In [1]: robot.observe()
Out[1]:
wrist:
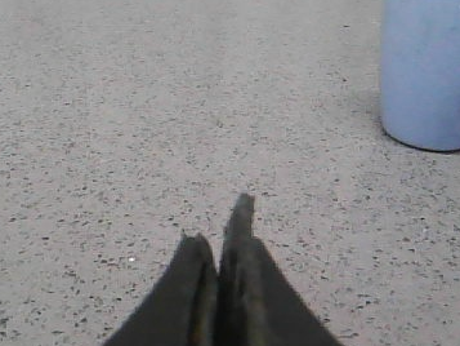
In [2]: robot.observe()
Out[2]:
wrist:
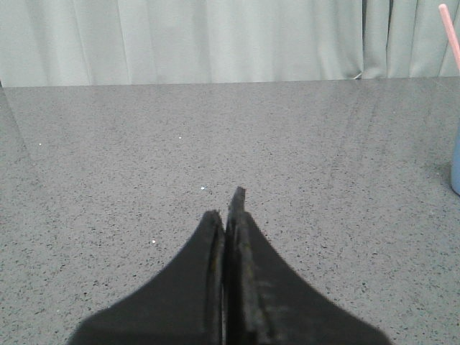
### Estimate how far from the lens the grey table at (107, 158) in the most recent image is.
~52 cm

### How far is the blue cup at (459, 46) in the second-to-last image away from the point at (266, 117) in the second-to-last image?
~12 cm

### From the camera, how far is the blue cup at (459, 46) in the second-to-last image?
~32 cm

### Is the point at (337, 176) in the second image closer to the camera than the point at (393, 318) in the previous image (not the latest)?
Nope

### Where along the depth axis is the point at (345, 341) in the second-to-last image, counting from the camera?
~23 cm

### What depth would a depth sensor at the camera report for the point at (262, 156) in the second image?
~51 cm

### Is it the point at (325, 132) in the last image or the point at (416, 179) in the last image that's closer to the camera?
The point at (416, 179) in the last image

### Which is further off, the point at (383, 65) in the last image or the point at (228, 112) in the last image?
The point at (383, 65) in the last image

